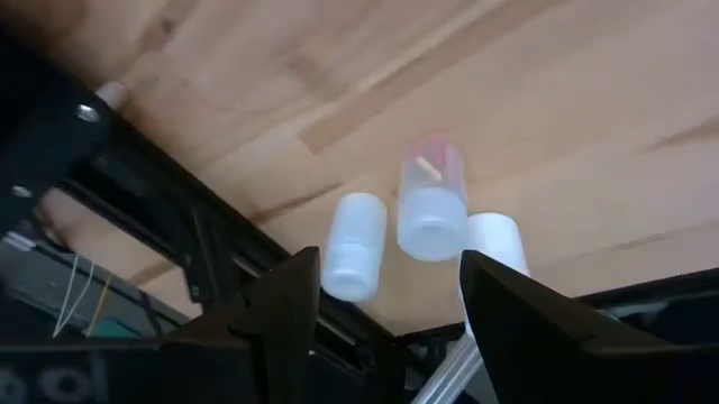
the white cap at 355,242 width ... 32 millimeters
